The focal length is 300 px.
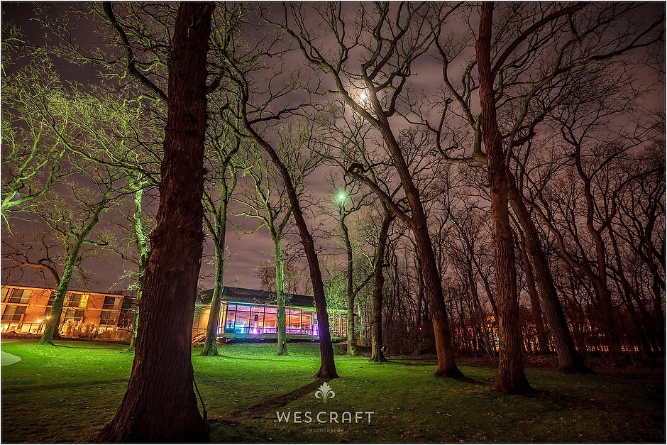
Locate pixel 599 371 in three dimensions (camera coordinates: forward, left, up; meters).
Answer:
(8.20, -7.28, -4.08)

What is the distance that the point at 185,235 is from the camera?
3467 mm

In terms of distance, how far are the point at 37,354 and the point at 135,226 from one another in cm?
620

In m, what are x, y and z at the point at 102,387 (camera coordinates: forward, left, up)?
(5.62, 4.34, -3.09)

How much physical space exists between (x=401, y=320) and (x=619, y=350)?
42.1 ft

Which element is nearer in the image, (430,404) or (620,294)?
(430,404)

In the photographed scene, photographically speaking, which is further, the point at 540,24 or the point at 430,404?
the point at 540,24

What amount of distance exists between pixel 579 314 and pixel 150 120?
21.8 meters

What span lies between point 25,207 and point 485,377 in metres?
21.3

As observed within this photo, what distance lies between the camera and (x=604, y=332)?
12859mm

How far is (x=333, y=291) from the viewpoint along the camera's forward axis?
30172 millimetres

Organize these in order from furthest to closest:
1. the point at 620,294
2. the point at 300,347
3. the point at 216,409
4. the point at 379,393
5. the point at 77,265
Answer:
1. the point at 300,347
2. the point at 77,265
3. the point at 620,294
4. the point at 379,393
5. the point at 216,409

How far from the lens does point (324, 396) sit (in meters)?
5.48

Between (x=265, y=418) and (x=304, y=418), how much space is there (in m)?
0.54

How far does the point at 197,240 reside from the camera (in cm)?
358

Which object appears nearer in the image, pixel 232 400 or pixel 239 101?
pixel 232 400

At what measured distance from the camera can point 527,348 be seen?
56.9 ft

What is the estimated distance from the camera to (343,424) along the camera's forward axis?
157 inches

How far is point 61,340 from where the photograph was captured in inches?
787

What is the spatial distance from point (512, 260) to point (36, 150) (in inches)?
807

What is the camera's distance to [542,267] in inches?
324

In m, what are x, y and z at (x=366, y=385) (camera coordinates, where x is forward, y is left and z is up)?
(6.65, -0.73, -3.63)

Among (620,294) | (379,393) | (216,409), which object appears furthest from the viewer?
(620,294)
